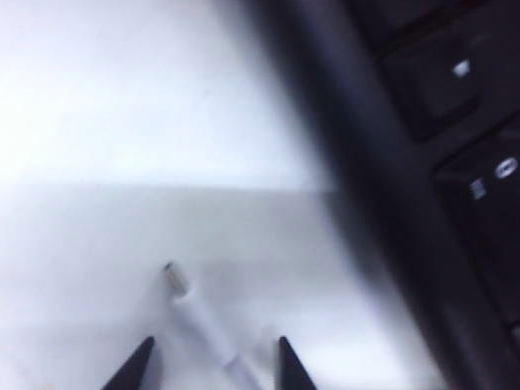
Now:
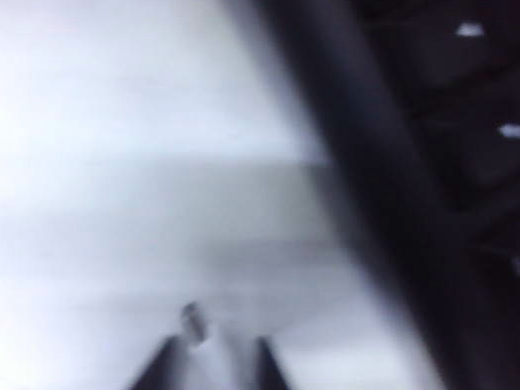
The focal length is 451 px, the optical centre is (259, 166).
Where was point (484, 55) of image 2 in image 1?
[435, 1]
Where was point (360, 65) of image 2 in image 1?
[328, 7]
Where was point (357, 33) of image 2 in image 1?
out of view
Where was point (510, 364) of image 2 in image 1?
[472, 286]
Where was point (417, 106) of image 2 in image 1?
[379, 46]
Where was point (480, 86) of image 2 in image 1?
[433, 28]
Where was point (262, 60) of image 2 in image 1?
[233, 17]
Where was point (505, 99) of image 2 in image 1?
[454, 42]
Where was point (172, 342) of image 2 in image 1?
on the gripper
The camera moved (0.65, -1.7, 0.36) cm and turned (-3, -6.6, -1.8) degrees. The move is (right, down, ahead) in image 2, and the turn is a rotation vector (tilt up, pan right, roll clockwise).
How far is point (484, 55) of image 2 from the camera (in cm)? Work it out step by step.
In image 1: (435, 1)
Lens distortion: small
Corrected for the turn = (435, 1) rotated by (3, 6.6, 1.8) degrees = (509, -30)
Shift in y = -30 - 55 = -85 px
Pixels from centre = -30 - 166 = -196 px
Depth = (focal length * move down - pixels from centre * move ahead) / shift = (451 * (-1.7) - (-196) * 0.36) / (-85) = (-766.7 - (-70.56)) / (-85) = -696.14 / (-85) = 8.2 cm
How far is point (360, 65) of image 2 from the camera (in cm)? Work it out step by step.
In image 1: (328, 7)
Lens distortion: small
Corrected for the turn = (328, 7) rotated by (3, 6.6, 1.8) degrees = (390, -21)
Shift in y = -21 - 65 = -86 px
Pixels from centre = -21 - 166 = -187 px
Depth = (focal length * move down - pixels from centre * move ahead) / shift = (451 * (-1.7) - (-187) * 0.36) / (-86) = (-766.7 - (-67.32)) / (-86) = -699.38 / (-86) = 8.1 cm
